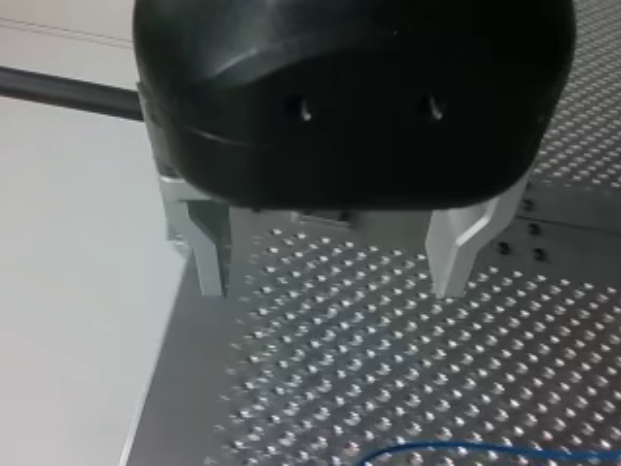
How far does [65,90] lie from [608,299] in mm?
535

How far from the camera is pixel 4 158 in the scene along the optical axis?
506 millimetres

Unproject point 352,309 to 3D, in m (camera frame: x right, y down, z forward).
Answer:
(0.031, 0.057, 0.434)

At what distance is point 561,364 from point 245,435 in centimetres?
23.8

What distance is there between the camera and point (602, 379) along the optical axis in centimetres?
43.2

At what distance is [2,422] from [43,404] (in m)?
0.024

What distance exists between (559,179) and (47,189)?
47.0cm

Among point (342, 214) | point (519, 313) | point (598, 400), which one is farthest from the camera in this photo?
point (342, 214)

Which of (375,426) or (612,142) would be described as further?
(612,142)

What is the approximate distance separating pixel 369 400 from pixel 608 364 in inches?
7.41

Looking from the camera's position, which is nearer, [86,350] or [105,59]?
[86,350]

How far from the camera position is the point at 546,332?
0.451 metres

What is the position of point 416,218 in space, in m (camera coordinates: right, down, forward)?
(0.091, -0.012, 0.512)

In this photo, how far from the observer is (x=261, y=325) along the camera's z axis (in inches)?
16.23

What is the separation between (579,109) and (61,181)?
1.800 feet

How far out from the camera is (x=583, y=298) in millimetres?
481

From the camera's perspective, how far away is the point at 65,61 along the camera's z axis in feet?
2.024

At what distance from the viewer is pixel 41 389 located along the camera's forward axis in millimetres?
364

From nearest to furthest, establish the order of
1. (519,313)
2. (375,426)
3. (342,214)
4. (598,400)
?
(375,426) → (598,400) → (519,313) → (342,214)

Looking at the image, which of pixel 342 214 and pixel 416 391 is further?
pixel 342 214

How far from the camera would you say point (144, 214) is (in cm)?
48.3

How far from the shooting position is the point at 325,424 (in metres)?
0.370

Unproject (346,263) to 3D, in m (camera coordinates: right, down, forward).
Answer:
(0.028, 0.024, 0.467)
